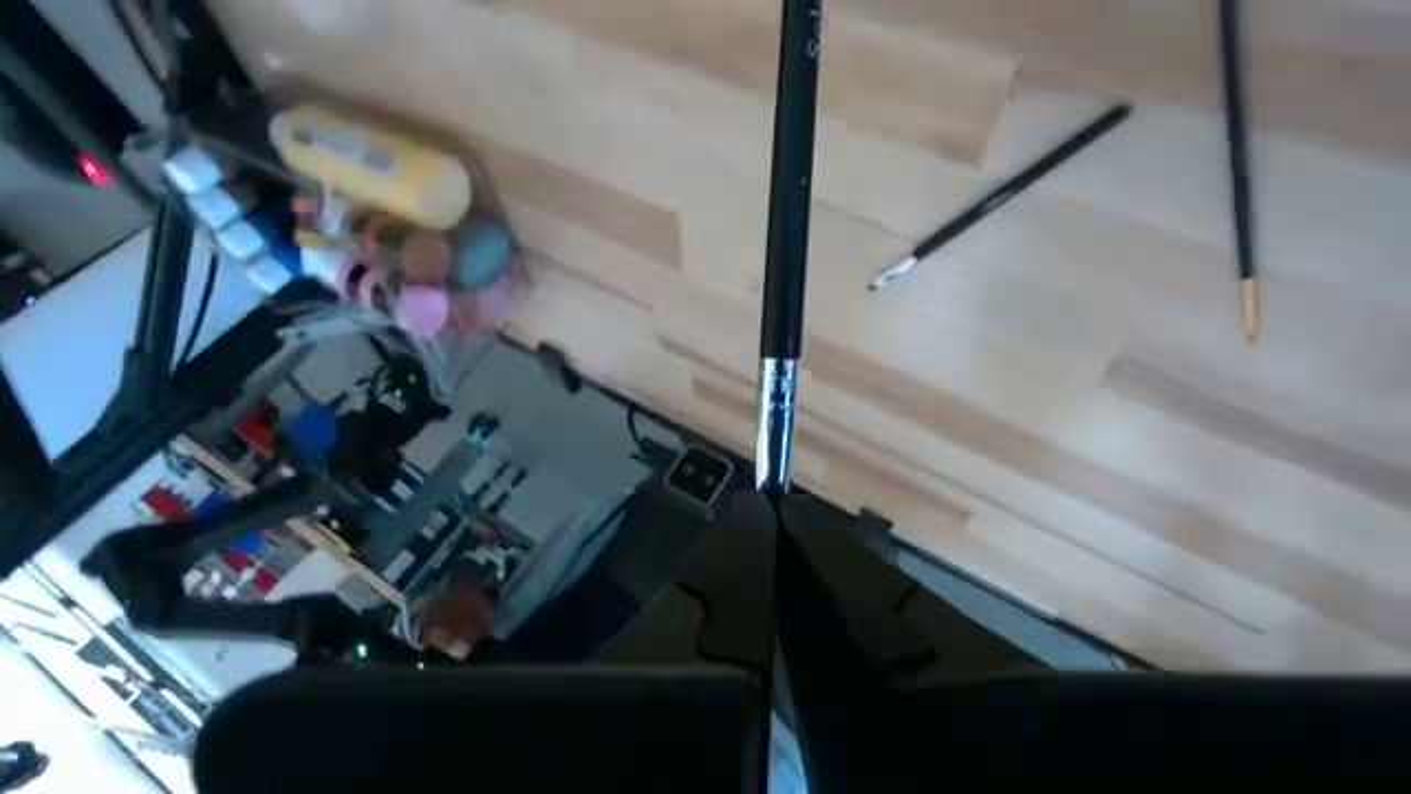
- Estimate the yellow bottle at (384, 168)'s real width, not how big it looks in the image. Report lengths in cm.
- 4.9 centimeters
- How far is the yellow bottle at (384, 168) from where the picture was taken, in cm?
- 45.7 centimeters
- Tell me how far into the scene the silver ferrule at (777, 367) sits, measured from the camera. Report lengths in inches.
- 4.3 inches
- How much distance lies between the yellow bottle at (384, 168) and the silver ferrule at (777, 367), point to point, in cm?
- 43.5 centimeters
